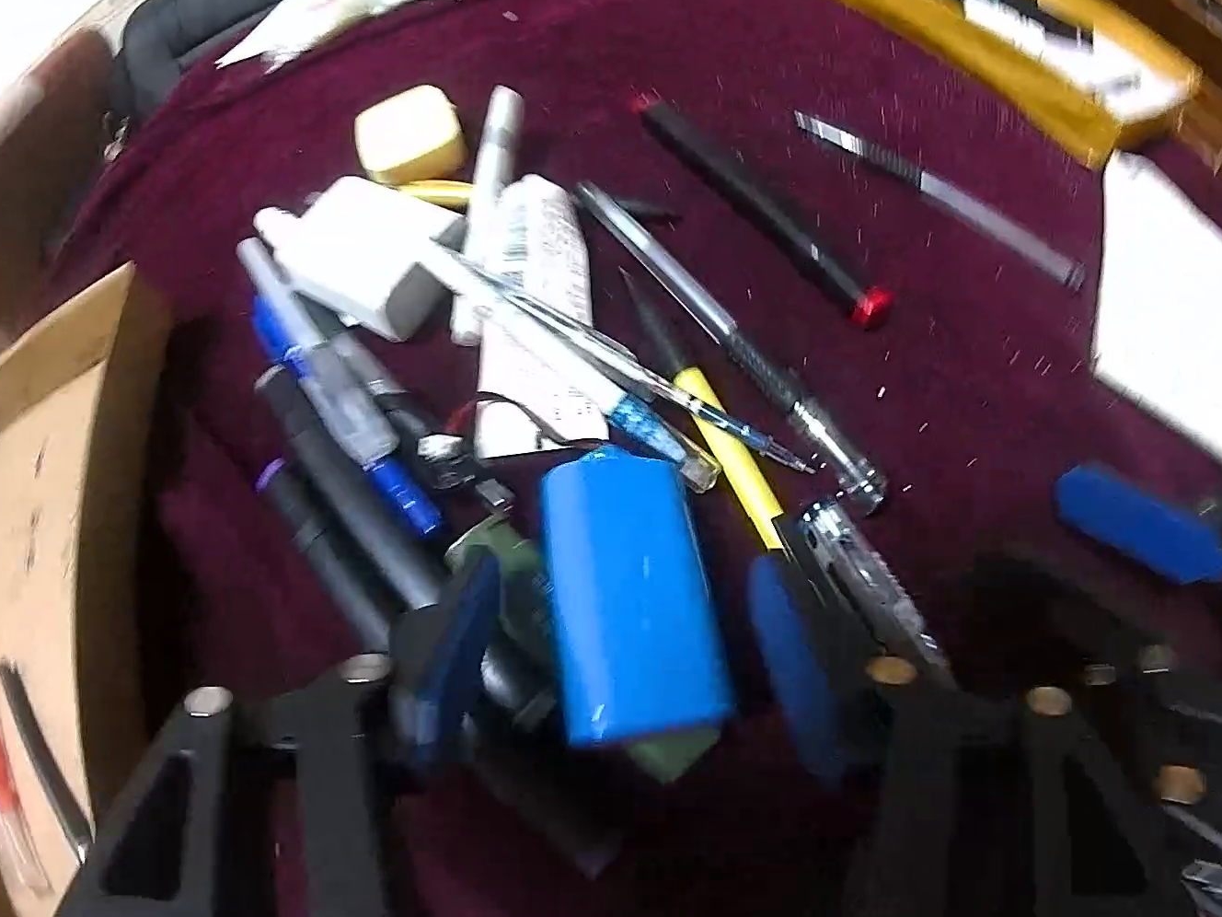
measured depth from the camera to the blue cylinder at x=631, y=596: 0.114 m
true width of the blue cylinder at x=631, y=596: 0.034 m
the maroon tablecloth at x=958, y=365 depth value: 0.163 m
